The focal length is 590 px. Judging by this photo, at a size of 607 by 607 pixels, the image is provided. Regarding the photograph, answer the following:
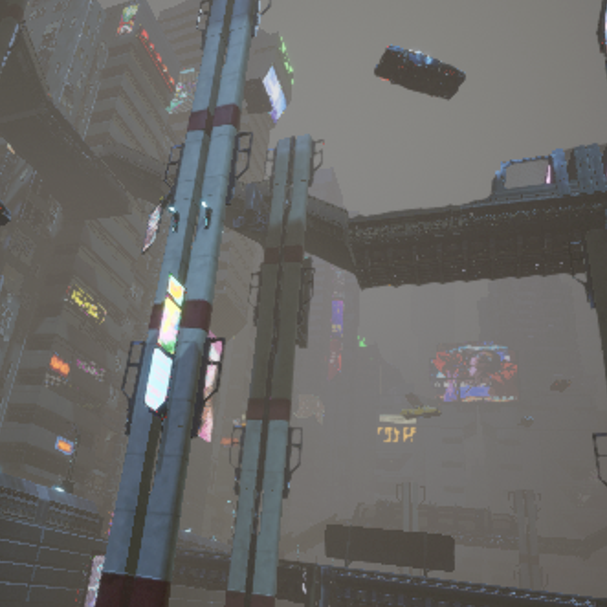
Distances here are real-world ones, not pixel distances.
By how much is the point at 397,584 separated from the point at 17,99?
38234 millimetres

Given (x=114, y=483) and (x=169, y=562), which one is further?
(x=114, y=483)

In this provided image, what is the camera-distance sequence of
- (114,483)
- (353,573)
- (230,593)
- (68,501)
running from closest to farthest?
(230,593) → (68,501) → (353,573) → (114,483)

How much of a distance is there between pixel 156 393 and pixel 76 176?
32.6 metres

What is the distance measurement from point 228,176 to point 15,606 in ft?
76.1

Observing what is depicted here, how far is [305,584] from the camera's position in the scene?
32.6m

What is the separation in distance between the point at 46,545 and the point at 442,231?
27.2m

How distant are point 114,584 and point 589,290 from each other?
2323 centimetres

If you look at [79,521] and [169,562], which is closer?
[169,562]

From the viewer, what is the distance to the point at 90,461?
48.1m

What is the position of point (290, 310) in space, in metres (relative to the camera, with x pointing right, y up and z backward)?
(-0.91, -0.45, -31.53)

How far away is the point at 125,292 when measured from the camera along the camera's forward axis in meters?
55.8

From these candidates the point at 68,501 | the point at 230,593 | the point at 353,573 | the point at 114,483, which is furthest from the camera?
the point at 114,483

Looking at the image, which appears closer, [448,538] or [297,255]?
[297,255]

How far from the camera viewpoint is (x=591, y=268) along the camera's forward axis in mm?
28741

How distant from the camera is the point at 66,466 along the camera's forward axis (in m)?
45.4

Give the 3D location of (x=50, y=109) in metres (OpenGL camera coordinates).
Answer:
(-17.80, 13.55, -39.20)

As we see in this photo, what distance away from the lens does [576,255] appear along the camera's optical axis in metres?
32.5

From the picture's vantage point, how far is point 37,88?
3786 cm

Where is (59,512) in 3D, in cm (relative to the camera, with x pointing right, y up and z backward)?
(-1387, -1188, -3101)

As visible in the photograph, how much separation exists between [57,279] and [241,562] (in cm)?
3176

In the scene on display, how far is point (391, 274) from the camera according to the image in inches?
1376

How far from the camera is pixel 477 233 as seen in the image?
33373mm
